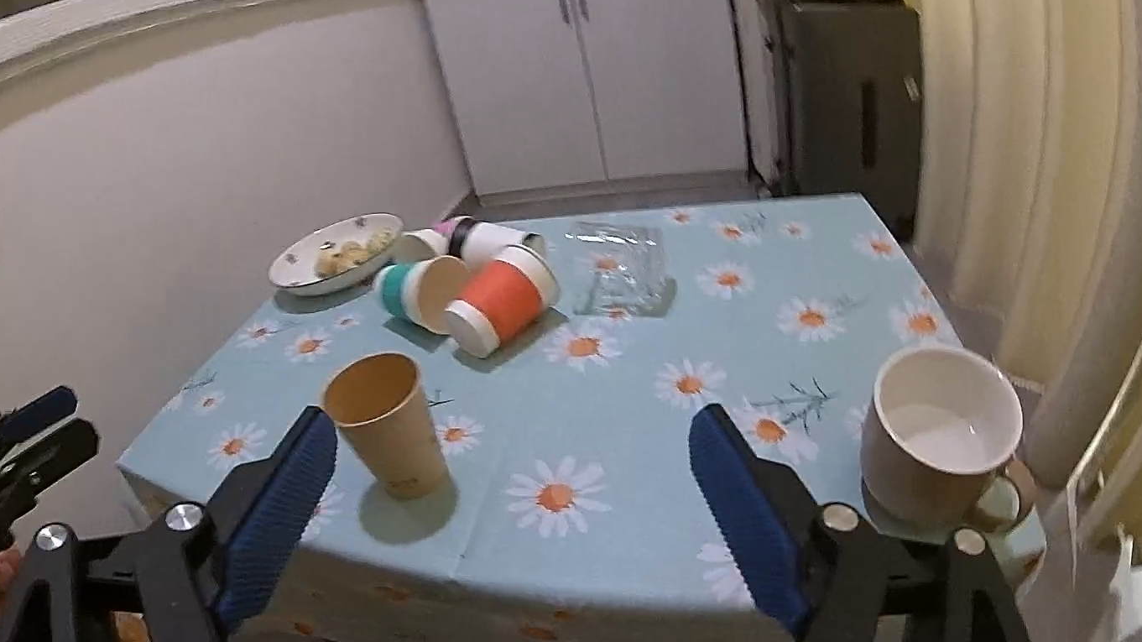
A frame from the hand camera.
Give me a length estimate for the tan paper cup at [396, 420]. No need to be exact.
10 centimetres

Quick one: the tan paper cup at [396, 420] or the tan mug at [932, 466], which is farther out from the camera?
the tan paper cup

I'm wondering how far the tan paper cup at [396, 420] is from the tan mug at [932, 466]. No need to be exact.
30 centimetres

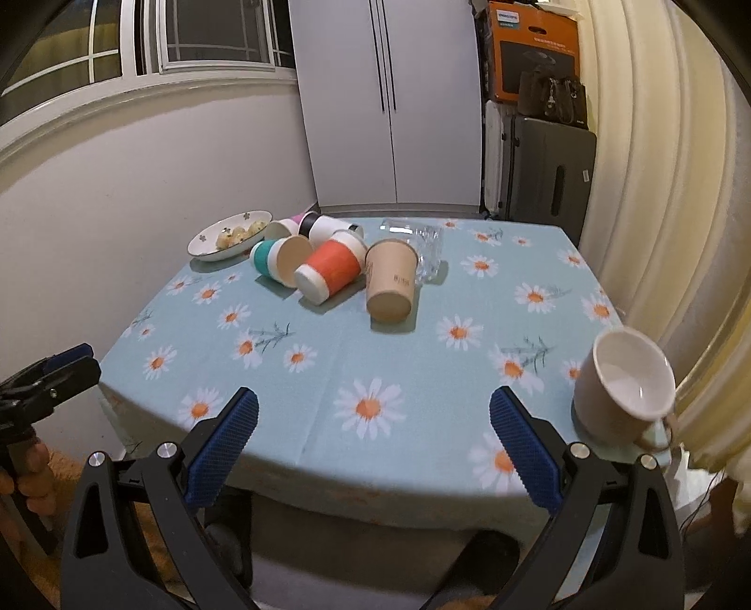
Quick one: the tan paper cup at [392, 259] or the beige mug at [609, 399], which is farther out from the camera?
the tan paper cup

I'm wondering how far the tan paper cup at [392, 259] is from the beige mug at [609, 399]. No need to be exact.
27 centimetres

